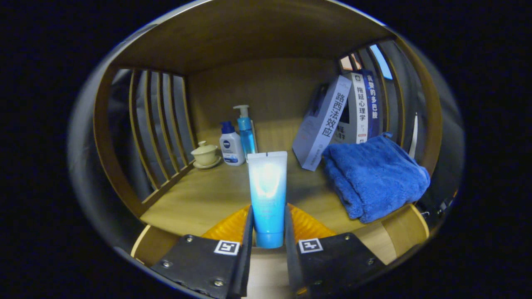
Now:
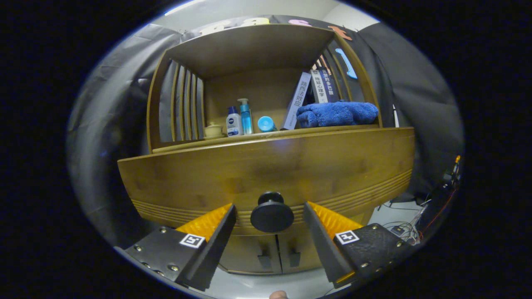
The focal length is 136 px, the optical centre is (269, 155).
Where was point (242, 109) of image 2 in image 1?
[241, 127]
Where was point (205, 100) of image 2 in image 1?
[190, 104]
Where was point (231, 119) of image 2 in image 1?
[226, 142]
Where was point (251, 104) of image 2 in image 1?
[253, 113]
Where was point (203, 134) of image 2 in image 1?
[192, 157]
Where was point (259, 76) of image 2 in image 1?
[266, 67]
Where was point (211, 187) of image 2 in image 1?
out of view
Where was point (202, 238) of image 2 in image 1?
on the gripper
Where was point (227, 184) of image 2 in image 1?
out of view
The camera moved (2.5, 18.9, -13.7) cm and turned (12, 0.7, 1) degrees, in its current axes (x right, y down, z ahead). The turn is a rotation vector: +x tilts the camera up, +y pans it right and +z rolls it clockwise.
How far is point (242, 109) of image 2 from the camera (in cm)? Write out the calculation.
In image 1: (241, 127)
Lens distortion: too large to triangulate
Depth ≈ 48.9 cm
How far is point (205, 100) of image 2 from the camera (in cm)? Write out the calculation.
In image 1: (190, 104)
Lens distortion: too large to triangulate
Depth ≈ 55.4 cm
